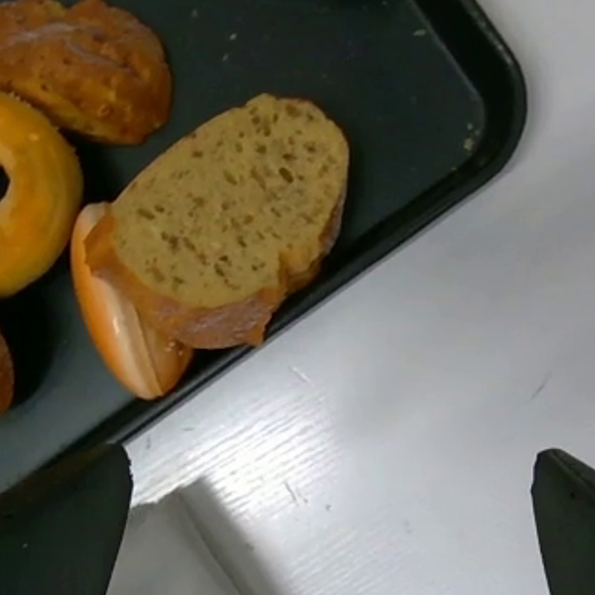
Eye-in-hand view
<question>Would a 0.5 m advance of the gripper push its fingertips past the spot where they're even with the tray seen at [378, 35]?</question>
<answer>yes</answer>
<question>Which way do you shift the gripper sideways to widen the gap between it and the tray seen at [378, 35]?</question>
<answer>left</answer>
